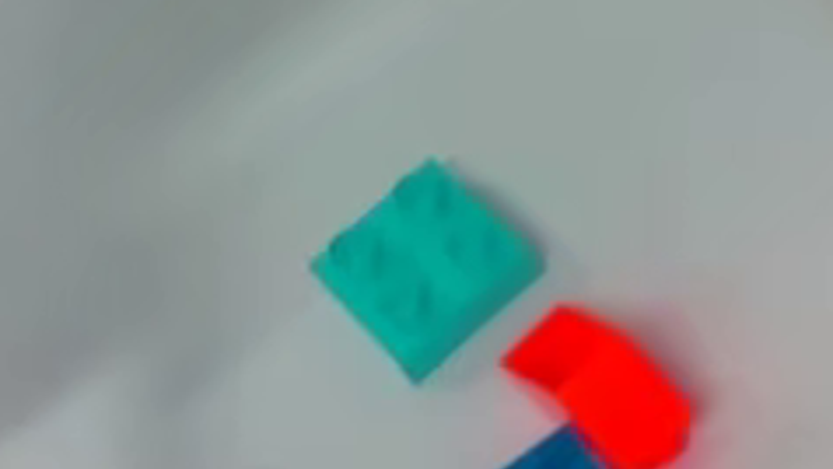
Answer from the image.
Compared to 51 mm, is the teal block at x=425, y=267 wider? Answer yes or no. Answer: No.
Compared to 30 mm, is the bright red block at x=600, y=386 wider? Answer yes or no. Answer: No.
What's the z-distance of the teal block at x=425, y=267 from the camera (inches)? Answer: 15.1 in.
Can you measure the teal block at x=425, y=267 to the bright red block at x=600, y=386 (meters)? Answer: 0.049 m.
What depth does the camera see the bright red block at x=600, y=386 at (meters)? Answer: 0.344 m.
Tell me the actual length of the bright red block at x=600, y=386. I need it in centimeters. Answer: 3.4 cm.
